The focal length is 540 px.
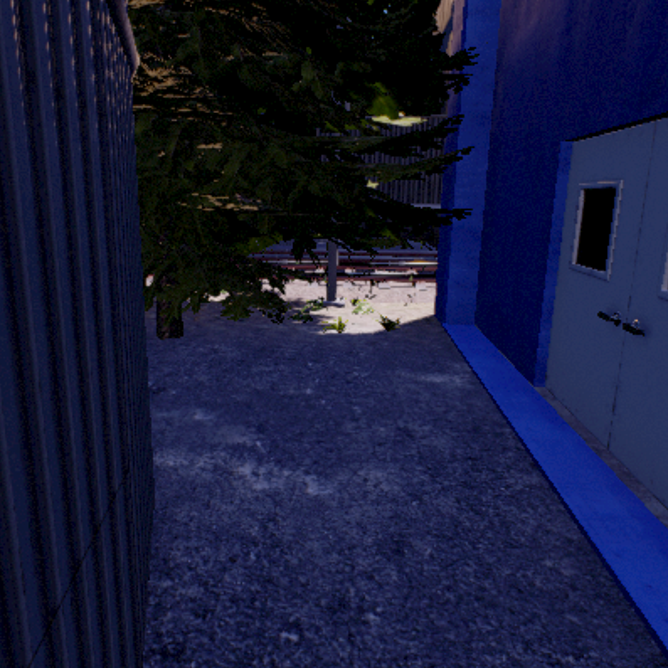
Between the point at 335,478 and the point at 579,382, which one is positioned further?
the point at 579,382

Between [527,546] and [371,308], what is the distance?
6.55 m

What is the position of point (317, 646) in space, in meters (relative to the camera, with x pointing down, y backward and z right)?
(1.44, -2.51, -0.09)

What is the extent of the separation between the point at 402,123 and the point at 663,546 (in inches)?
273

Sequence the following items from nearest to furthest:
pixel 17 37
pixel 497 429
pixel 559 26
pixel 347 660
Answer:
pixel 17 37 → pixel 347 660 → pixel 497 429 → pixel 559 26

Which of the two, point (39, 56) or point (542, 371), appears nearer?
point (39, 56)

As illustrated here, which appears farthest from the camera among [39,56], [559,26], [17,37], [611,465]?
[559,26]

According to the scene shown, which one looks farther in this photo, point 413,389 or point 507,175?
point 507,175

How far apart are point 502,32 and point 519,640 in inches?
304

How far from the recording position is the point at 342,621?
105 inches

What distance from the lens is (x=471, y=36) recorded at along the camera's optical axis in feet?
26.1

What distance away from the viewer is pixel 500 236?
7.55 metres

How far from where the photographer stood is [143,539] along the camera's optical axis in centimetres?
262

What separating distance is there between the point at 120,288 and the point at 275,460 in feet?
8.41

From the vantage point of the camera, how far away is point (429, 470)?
423 cm

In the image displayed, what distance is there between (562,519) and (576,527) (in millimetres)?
98

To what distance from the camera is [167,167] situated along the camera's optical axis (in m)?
5.33

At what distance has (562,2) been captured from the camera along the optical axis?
5.50 m

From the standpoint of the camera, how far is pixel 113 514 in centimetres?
184

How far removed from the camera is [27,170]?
1.15 metres

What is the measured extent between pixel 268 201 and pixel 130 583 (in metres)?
4.07

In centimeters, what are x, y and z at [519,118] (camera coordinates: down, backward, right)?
(-264, -685, 222)

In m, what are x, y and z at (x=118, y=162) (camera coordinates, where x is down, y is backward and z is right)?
(-0.71, -2.11, -0.89)
